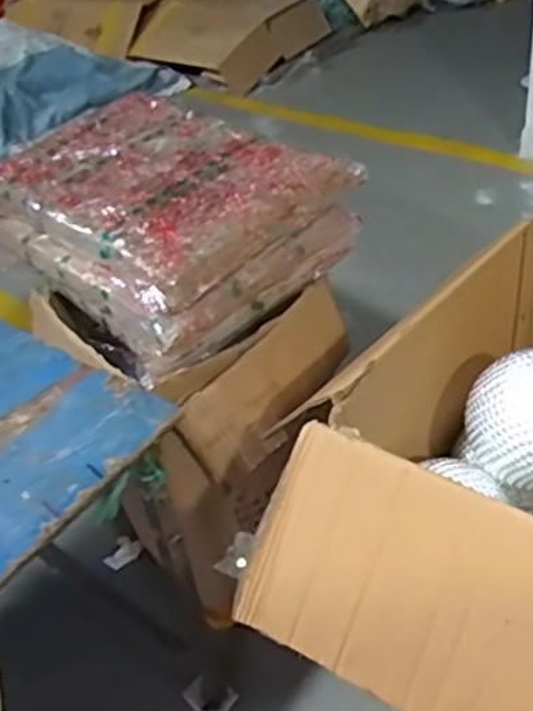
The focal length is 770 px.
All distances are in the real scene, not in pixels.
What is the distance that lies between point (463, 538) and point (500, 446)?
9.42 inches

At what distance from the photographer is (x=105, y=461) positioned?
0.96 meters

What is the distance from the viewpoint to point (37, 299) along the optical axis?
1.35m

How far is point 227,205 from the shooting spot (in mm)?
1116

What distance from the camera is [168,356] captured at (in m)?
1.13

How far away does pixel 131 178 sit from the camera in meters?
1.29

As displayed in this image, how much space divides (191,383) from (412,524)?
42.4cm

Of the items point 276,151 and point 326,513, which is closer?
point 326,513

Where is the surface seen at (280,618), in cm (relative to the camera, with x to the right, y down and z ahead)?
(1.9, 31.0, 90.6)

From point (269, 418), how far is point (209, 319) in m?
0.21

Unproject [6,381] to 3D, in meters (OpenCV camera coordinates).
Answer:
(-0.378, 0.038, 1.158)

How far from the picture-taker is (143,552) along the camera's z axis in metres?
1.74

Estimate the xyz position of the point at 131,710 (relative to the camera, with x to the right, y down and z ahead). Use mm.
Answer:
(-247, 657, 1444)

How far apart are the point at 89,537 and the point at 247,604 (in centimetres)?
88.8

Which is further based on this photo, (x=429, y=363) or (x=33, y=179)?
(x=33, y=179)

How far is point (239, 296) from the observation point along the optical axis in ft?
3.67

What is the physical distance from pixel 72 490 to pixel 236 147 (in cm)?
61.8

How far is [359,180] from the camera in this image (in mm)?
1205

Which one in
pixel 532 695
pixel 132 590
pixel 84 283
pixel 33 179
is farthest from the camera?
pixel 132 590

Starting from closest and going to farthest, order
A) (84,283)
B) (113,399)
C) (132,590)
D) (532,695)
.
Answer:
(532,695) < (113,399) < (84,283) < (132,590)

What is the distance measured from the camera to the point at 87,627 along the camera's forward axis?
150.1 cm

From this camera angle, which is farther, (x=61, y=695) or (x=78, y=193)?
(x=61, y=695)

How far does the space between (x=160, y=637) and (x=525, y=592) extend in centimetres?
92.1
